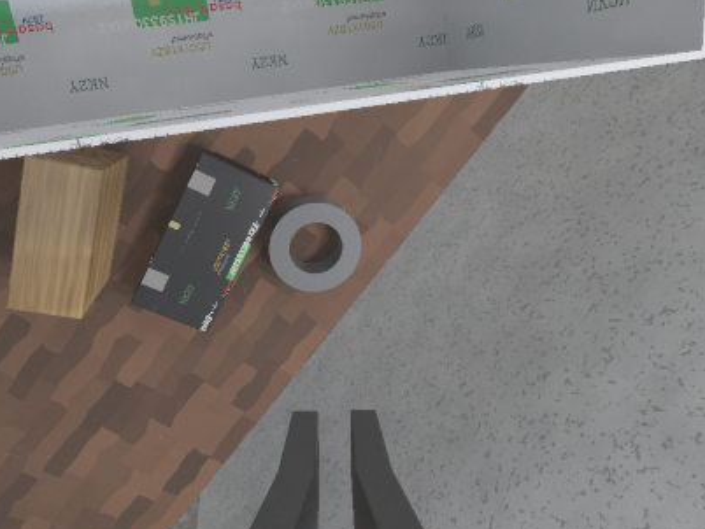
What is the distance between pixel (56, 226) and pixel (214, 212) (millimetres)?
78
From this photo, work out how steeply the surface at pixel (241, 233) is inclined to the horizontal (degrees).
0
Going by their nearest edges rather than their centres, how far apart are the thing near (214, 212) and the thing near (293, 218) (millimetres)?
7
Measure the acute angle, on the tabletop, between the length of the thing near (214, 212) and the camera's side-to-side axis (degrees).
61
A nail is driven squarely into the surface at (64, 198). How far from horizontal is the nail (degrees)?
90
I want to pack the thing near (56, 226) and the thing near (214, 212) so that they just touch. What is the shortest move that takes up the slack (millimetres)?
17
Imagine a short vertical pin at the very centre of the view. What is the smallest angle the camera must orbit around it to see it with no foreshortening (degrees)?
67
